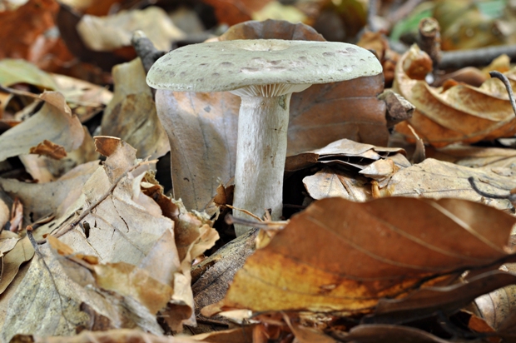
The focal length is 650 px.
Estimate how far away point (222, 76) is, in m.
0.156
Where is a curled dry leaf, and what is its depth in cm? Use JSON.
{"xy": [224, 118], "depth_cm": 21.6}
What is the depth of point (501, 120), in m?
0.221
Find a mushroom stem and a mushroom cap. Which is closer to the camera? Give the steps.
Mushroom stem: pixel (260, 156), depth ≈ 18.8 cm
Mushroom cap: pixel (260, 64), depth ≈ 15.8 cm
Compare the depths: 15.8 < 18.8
Closer to the camera: mushroom cap
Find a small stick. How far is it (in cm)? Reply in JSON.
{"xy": [96, 202], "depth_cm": 17.3}
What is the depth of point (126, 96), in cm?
23.7
